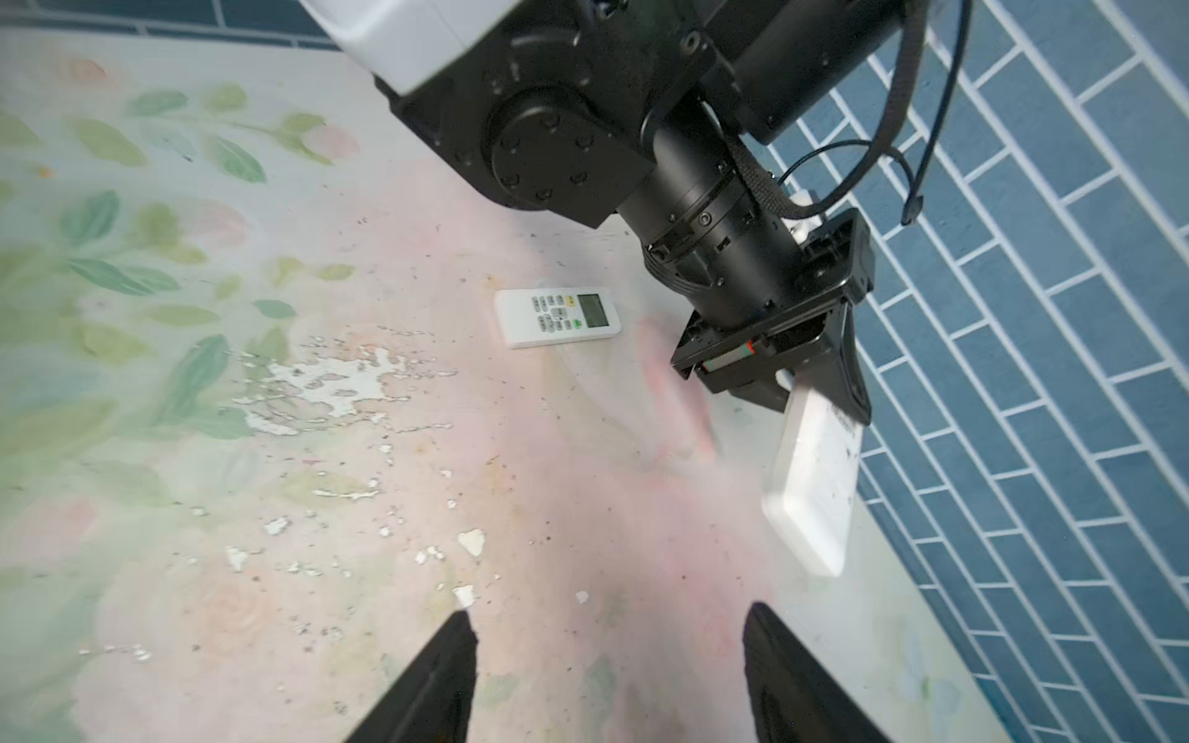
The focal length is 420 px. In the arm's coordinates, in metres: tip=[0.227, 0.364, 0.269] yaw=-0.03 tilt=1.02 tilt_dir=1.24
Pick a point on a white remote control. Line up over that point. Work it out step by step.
White remote control: pixel (542, 316)
Spot straight below the gripper: (442, 625)
Gap right in the image ≈ 0.050 m
Gap up in the image ≈ 0.255 m
Image right, in the arm's axes = (cos(yaw), sin(yaw)) = (cos(-0.03), sin(-0.03)) = (1.000, -0.030)
Image up, in the arm's axes = (-sin(yaw), cos(yaw)) = (0.030, 1.000)
Move = gap right · image right + gap up · image up = 0.050 · (1.000, -0.030) + 0.255 · (0.030, 1.000) = (0.058, 0.254) m
New position = tip + move = (0.227, 0.364) + (0.058, 0.254) = (0.285, 0.618) m
Length of the move = √(0.058² + 0.254²) = 0.261 m
Lined up before the move (within 0.02 m)? 0.261 ≥ 0.02, so no
